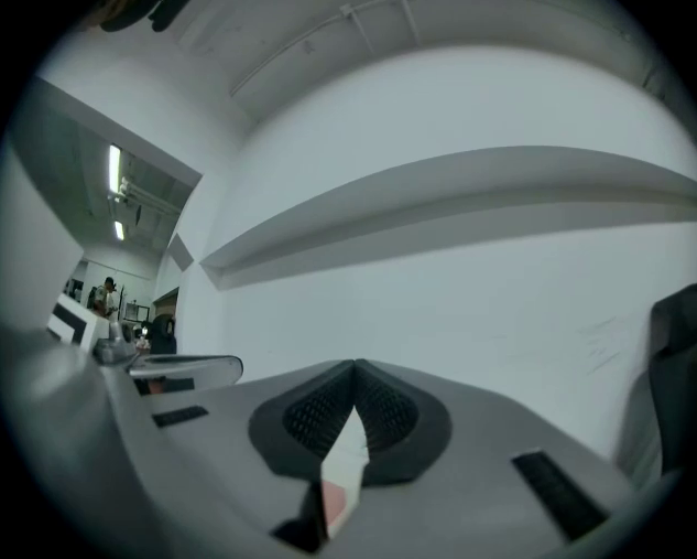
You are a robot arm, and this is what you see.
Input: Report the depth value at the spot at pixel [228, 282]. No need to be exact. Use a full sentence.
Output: The camera sees the spot at pixel [228, 282] at a depth of 86 centimetres.
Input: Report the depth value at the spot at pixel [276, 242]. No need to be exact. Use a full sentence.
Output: The camera sees the spot at pixel [276, 242] at a depth of 65 centimetres.
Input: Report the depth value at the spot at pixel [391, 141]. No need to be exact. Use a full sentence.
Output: The camera sees the spot at pixel [391, 141] at a depth of 34 centimetres.
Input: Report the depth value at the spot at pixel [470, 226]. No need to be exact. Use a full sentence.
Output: The camera sees the spot at pixel [470, 226] at a depth of 36 centimetres.
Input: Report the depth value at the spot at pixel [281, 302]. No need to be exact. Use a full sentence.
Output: The camera sees the spot at pixel [281, 302] at a depth of 60 centimetres.
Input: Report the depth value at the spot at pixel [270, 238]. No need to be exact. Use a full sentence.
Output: The camera sees the spot at pixel [270, 238] at a depth of 63 centimetres.
